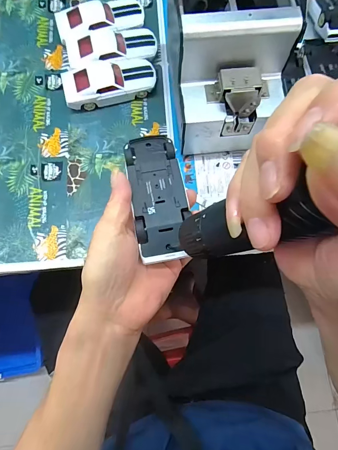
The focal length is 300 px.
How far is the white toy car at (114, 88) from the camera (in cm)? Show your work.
Endpoints: (64, 92), (155, 71)
Actual size ~ 13.4 cm
Size in the image = sqrt((155 - 64)**2 + (92 - 71)**2) = 93 px
Distance = focal length * actual size / size in the image = 300 * 13.4 / 93 = 43.2 cm
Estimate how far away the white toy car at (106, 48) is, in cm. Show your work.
Endpoints: (66, 51), (156, 39)
Actual size ~ 13.4 cm
Size in the image = sqrt((156 - 66)**2 + (51 - 39)**2) = 91 px
Distance = focal length * actual size / size in the image = 300 * 13.4 / 91 = 44.2 cm
